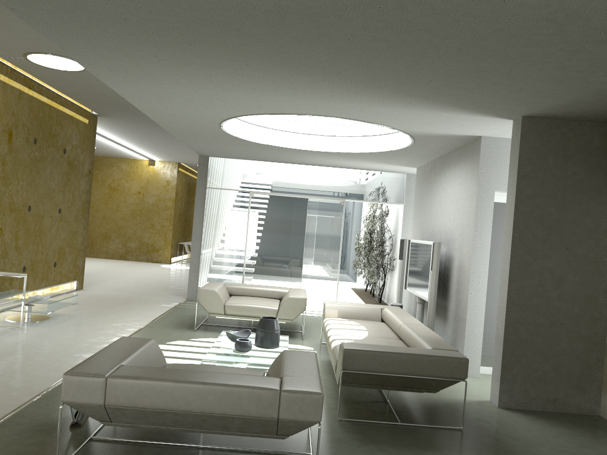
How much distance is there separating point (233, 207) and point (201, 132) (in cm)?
275

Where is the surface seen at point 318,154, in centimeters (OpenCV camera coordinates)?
(24, -117, 839)

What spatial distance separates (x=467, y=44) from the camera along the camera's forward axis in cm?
321

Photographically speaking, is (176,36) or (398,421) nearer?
(176,36)

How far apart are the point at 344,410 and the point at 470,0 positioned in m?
3.25

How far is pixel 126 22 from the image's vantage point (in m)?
3.34

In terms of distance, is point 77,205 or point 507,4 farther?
point 77,205

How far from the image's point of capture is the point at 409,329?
17.3 ft

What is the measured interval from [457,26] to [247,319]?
5008 mm

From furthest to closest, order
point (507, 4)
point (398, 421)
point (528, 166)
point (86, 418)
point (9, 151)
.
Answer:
point (9, 151), point (528, 166), point (398, 421), point (86, 418), point (507, 4)

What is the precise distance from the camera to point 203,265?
981cm

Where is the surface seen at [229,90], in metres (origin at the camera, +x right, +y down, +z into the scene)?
(-0.68, -1.26, 4.82)

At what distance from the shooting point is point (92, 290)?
999 centimetres

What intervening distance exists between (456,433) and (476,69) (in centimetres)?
274

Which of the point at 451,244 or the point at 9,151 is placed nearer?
the point at 451,244

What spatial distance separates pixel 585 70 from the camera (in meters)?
3.51

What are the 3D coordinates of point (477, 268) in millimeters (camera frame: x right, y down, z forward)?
(1950, 462, 5892)

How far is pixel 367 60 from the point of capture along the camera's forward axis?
366cm

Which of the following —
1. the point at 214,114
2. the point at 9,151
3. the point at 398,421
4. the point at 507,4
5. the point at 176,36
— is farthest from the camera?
the point at 9,151

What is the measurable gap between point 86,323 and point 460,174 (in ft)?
17.2

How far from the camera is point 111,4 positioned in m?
3.06

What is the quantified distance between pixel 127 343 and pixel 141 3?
224 cm

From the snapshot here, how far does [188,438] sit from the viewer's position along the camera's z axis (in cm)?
359
